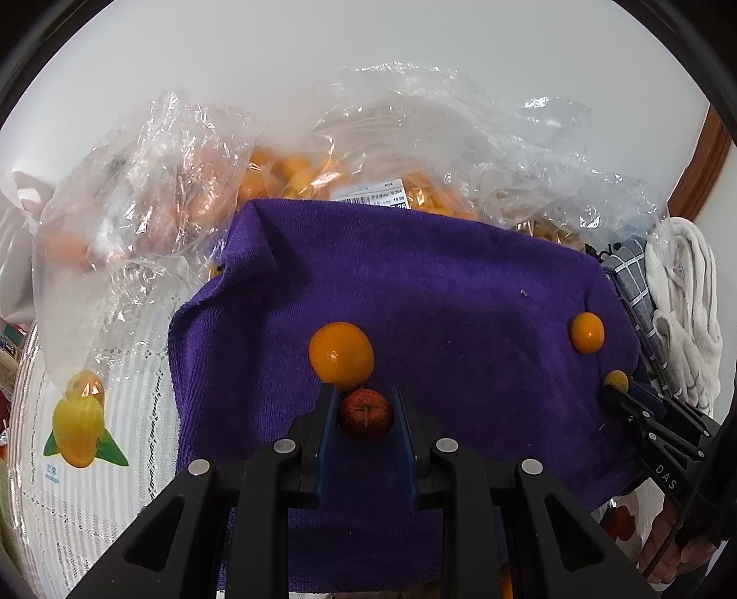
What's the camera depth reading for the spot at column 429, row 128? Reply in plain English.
From the lens, the spot at column 429, row 128 is about 18.8 centimetres away.
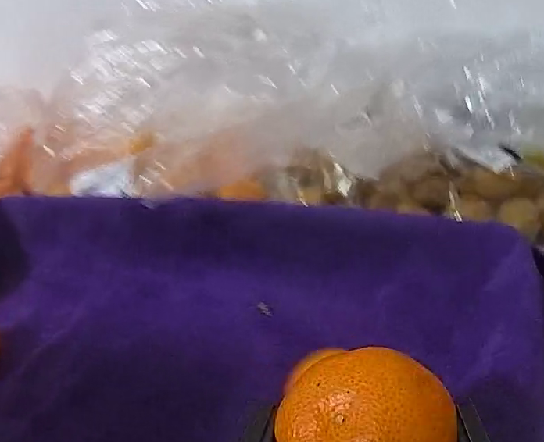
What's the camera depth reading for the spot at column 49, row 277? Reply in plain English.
From the lens, the spot at column 49, row 277 is about 27.6 centimetres away.
